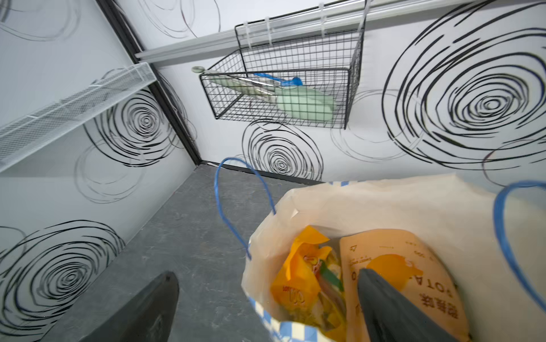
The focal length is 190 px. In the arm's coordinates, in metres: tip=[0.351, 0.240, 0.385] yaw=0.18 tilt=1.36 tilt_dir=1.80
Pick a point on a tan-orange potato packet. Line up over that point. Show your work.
Tan-orange potato packet: pixel (413, 260)
Spot straight below the gripper: below the image
Gap right in the image ~ 0.184 m
Gap up in the image ~ 0.103 m
Image right, in the arm's axes = (cos(yaw), sin(yaw)) = (cos(0.18), sin(0.18)) = (0.984, 0.179)
Image up, in the arm's axes = (-sin(yaw), cos(yaw)) = (-0.179, 0.984)
Move = gap right * image right + gap up * image up = 0.184 * (0.984, 0.179) + 0.103 * (-0.179, 0.984) = (0.163, 0.134) m
Goal = tip + move = (0.351, 0.240) + (0.163, 0.134) = (0.514, 0.374) m
Length of the move = sqrt(0.163**2 + 0.134**2) = 0.211 m
Already lined up (within 0.02 m)? 0.211 >= 0.02, so no
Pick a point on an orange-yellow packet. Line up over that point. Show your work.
Orange-yellow packet: pixel (301, 266)
Spot straight below the gripper: below the image
Gap right in the image ~ 0.011 m
Gap up in the image ~ 0.084 m
Image right, in the arm's axes = (cos(yaw), sin(yaw)) = (cos(0.18), sin(0.18)) = (0.984, 0.179)
Image up, in the arm's axes = (-sin(yaw), cos(yaw)) = (-0.179, 0.984)
Move = gap right * image right + gap up * image up = 0.011 * (0.984, 0.179) + 0.084 * (-0.179, 0.984) = (-0.004, 0.085) m
Goal = tip + move = (0.351, 0.240) + (-0.004, 0.085) = (0.347, 0.325) m
Length of the move = sqrt((-0.004)**2 + 0.085**2) = 0.085 m
Already lined up (within 0.02 m)? 0.085 >= 0.02, so no
